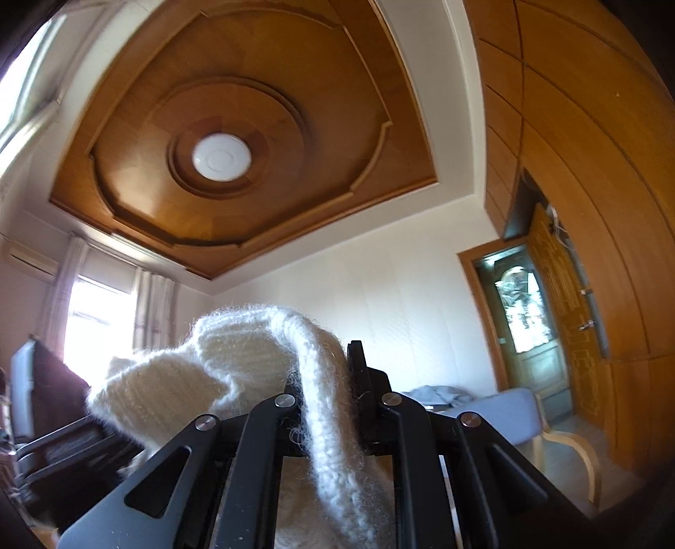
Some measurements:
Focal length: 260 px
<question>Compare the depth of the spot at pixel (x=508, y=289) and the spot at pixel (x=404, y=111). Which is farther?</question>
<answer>the spot at pixel (x=508, y=289)</answer>
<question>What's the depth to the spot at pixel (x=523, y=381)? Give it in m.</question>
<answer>2.54 meters</answer>
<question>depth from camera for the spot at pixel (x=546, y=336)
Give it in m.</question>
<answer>2.39 meters</answer>
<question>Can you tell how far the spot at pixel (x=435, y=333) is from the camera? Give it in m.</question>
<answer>2.41 meters</answer>
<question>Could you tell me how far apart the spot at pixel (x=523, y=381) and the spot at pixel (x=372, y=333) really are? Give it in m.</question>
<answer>2.20 meters</answer>
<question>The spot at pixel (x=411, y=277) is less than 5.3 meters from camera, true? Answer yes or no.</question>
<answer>yes</answer>
